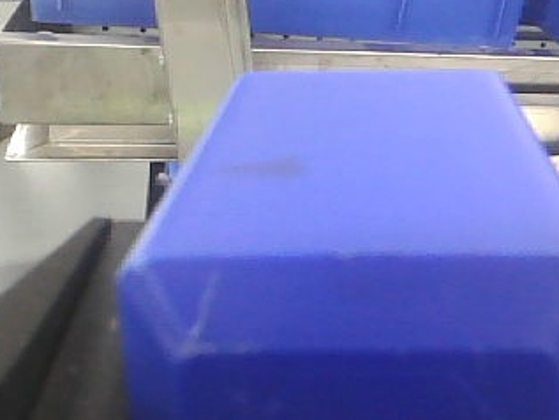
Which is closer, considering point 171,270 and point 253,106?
point 171,270

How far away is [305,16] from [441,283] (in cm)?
69.6

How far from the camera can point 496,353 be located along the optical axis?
68 mm

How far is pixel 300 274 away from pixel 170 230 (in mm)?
14

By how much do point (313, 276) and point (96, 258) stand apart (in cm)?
4.1

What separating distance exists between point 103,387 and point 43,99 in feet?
2.06

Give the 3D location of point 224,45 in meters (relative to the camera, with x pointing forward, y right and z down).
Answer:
(0.616, -0.040, -0.118)

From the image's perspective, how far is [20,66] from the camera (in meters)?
0.67

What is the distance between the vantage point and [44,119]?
69.5 cm

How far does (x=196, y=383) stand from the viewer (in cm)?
7.3

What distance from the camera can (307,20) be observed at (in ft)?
2.45

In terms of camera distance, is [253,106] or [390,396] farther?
[253,106]

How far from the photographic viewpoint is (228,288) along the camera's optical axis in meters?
0.07

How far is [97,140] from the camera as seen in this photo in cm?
72.7

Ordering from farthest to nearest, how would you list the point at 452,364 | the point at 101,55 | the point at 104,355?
the point at 101,55 > the point at 104,355 > the point at 452,364

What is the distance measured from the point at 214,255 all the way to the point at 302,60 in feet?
2.12

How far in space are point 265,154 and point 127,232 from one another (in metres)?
0.02

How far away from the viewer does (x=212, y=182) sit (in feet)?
0.30

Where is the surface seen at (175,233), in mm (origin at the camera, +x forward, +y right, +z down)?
(79, -9, 2)

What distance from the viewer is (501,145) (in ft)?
0.31

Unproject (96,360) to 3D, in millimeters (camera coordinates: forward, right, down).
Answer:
(92, -18, 15)

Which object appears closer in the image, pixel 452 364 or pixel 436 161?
pixel 452 364

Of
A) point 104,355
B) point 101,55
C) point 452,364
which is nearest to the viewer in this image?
point 452,364
